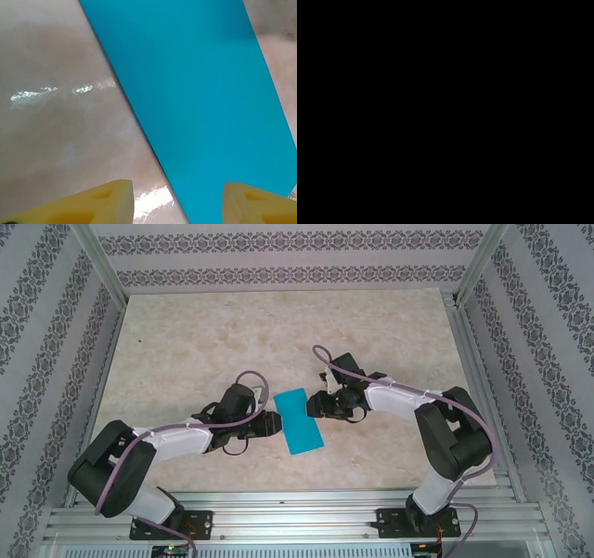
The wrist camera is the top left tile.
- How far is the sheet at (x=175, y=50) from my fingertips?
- Close to 7.2 centimeters.
